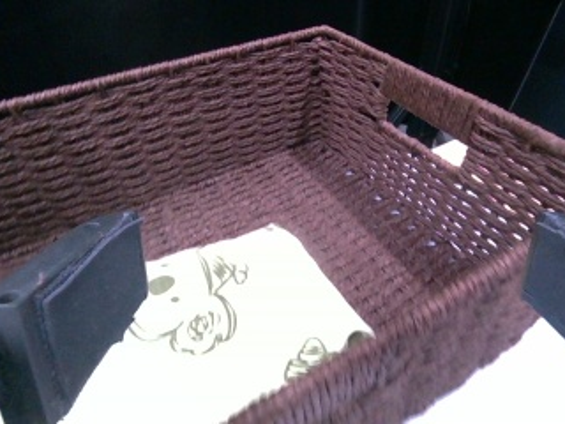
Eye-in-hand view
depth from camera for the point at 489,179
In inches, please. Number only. 9.0
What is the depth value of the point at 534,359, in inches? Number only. 8.9
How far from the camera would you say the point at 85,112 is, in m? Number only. 0.281
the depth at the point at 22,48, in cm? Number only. 59.6
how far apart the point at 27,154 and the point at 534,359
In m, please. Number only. 0.363
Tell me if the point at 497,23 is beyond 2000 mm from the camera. No.
